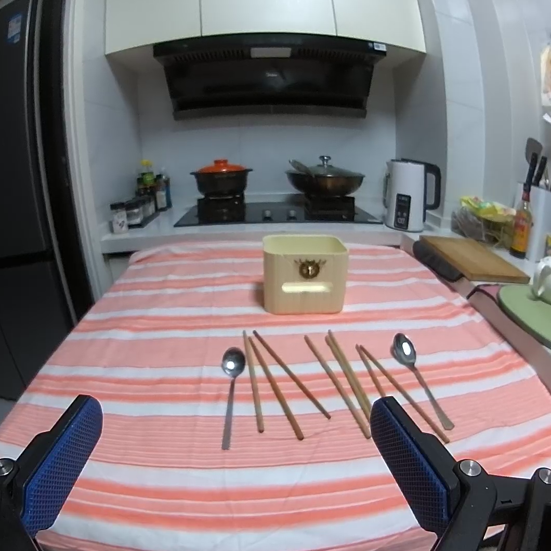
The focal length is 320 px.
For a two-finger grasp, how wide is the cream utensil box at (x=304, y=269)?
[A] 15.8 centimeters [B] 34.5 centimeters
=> A
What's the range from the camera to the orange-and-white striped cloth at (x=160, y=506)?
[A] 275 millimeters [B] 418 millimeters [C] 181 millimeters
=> A
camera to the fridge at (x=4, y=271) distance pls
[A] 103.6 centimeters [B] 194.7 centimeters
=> A
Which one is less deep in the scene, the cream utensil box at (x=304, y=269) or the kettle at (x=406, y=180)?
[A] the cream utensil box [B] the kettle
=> A
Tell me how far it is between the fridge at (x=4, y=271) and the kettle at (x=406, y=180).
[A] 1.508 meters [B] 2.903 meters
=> A
